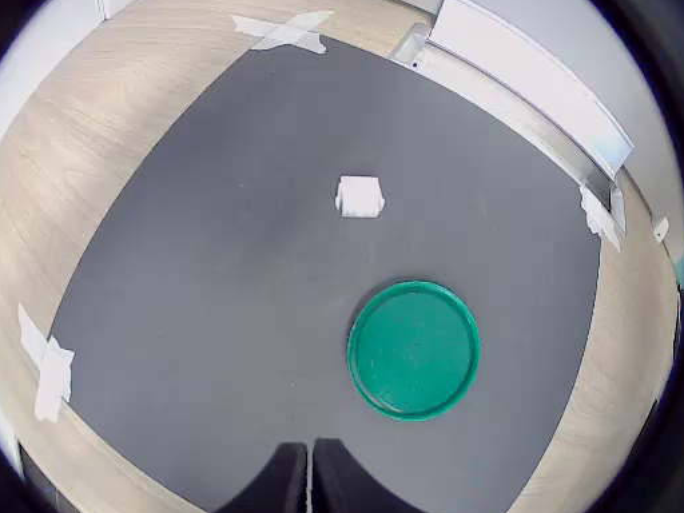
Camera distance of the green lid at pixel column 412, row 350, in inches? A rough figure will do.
about 9 in
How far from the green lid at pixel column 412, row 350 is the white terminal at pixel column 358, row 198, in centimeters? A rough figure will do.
about 10 cm
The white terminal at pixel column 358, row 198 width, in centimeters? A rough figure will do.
about 3 cm
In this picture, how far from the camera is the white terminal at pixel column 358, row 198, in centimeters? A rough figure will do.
about 24 cm
